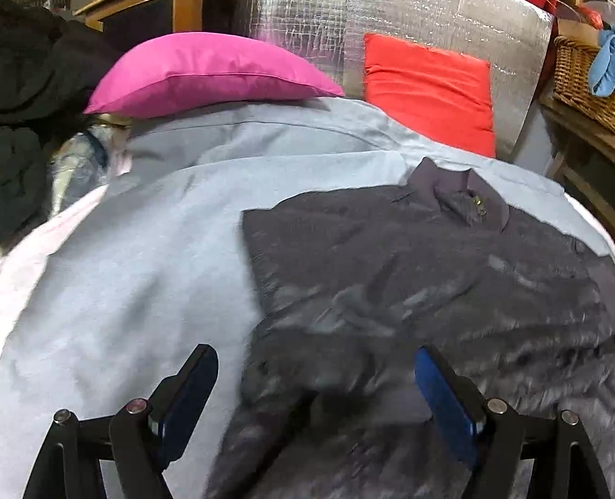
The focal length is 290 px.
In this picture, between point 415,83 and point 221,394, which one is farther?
point 415,83

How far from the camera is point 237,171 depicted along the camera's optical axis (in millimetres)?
388

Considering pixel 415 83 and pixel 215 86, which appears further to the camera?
pixel 415 83

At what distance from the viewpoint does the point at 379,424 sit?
0.475ft

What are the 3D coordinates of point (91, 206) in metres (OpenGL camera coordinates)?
(-0.333, 0.073, -0.347)

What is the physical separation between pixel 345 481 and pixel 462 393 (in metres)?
0.099

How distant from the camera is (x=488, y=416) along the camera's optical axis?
59 mm

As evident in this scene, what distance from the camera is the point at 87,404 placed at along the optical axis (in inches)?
5.24

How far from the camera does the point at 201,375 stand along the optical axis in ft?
0.301

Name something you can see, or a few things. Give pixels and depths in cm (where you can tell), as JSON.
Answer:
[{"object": "dark purple-grey puffer jacket", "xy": [432, 277], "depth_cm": 20.1}, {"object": "wicker basket", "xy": [574, 70]}, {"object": "pink pillow", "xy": [204, 73], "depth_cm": 33.4}, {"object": "silver foil panel", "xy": [409, 3]}, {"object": "red pillow", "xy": [432, 92], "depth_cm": 62.9}, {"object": "light blue bed sheet", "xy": [139, 268], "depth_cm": 24.1}]

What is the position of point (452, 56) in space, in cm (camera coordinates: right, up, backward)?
(42.7, 59.3, -63.1)

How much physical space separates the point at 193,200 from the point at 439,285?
0.290m

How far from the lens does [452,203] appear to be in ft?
1.051

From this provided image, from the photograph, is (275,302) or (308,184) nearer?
(275,302)

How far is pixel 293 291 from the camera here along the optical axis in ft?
0.626

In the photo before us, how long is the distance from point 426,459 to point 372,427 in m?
0.042

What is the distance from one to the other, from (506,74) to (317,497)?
109.3cm

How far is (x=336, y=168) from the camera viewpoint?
15.99 inches
